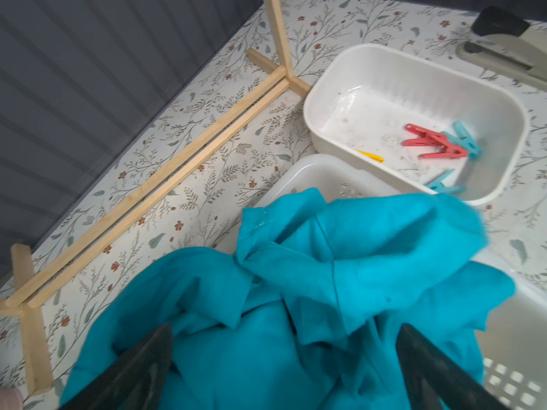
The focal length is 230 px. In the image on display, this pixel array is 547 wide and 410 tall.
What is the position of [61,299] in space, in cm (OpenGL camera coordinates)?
(-35.8, -15.0, -40.4)

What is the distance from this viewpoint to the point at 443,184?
0.981ft

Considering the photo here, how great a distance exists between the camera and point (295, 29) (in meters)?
0.524

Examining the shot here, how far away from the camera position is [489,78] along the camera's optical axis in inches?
13.71

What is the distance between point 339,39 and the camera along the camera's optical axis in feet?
1.557

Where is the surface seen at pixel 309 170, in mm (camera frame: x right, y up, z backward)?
(40, 36, -255)

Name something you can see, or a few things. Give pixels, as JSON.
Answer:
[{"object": "teal shirt", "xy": [344, 255]}]

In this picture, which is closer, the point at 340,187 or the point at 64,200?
the point at 340,187

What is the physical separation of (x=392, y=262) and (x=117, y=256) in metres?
0.445

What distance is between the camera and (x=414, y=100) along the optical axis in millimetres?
342

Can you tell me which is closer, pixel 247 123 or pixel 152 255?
pixel 152 255

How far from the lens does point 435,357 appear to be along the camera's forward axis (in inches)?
2.82

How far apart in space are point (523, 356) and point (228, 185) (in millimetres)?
385

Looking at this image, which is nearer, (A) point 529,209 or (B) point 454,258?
(B) point 454,258

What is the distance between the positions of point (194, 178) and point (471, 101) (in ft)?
1.430

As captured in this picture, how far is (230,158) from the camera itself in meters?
0.427

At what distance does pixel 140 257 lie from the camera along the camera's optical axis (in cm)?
39.5

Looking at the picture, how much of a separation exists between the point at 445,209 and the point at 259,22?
632mm
